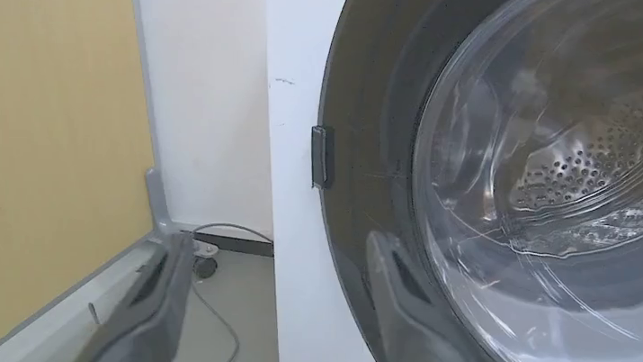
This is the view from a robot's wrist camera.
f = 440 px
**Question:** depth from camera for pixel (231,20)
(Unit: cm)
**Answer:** 98.9 centimeters

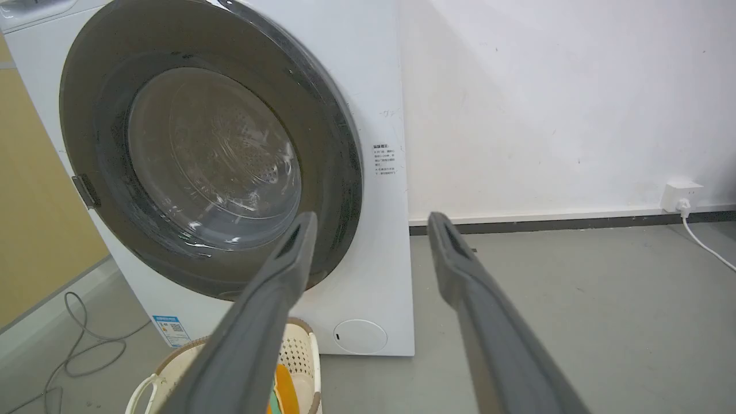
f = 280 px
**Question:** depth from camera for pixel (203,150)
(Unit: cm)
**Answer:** 50.2 centimeters

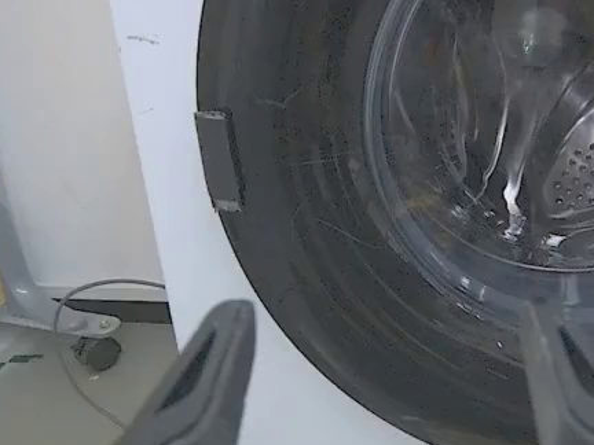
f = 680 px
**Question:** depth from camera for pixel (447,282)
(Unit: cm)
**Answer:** 48.3 centimeters

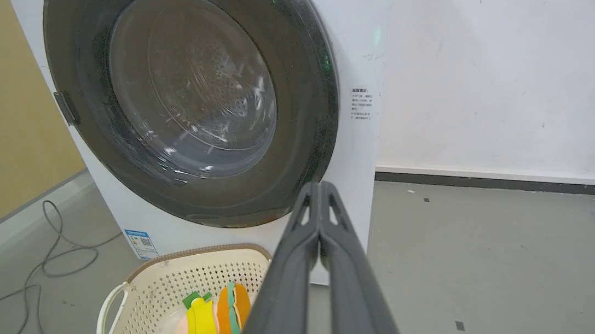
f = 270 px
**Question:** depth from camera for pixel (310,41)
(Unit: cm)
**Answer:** 32.4 centimeters

